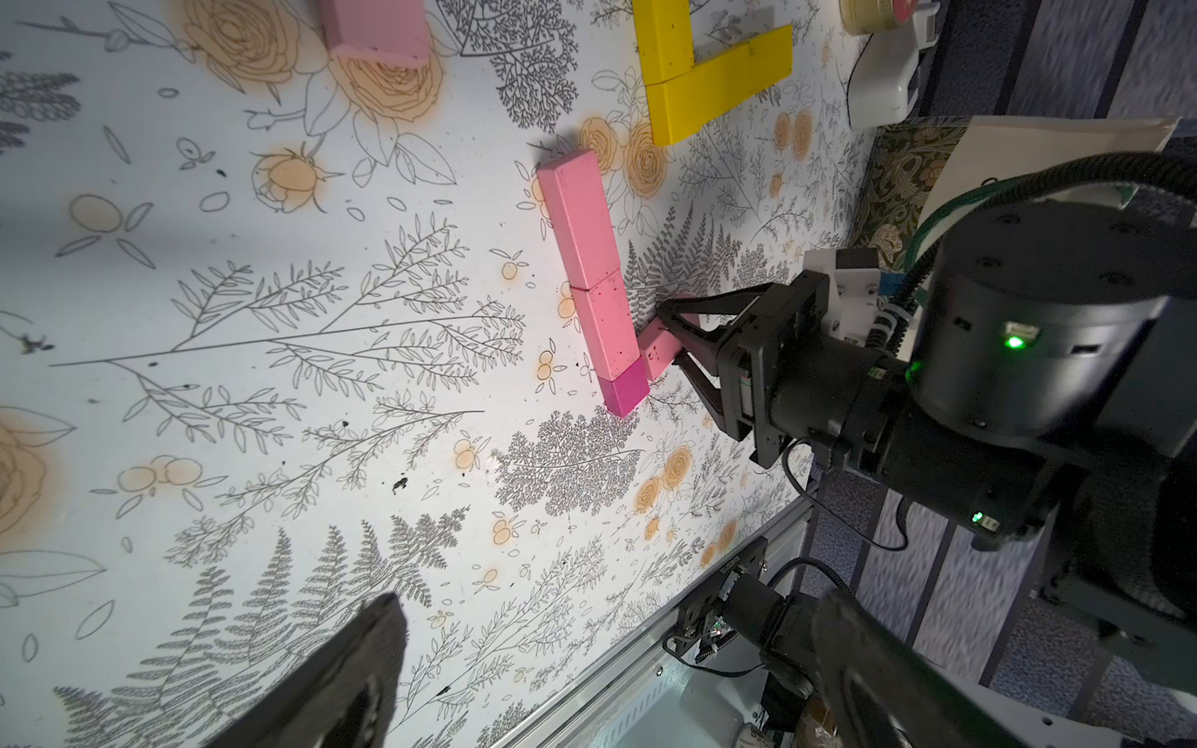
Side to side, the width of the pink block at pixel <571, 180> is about 3.1 cm.
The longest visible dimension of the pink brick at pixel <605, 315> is 5.7 cm.
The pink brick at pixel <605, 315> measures 3.1 cm across.
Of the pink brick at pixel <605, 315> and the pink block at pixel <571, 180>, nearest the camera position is the pink block.
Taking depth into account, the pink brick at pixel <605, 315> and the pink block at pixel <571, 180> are 7.1 cm apart.
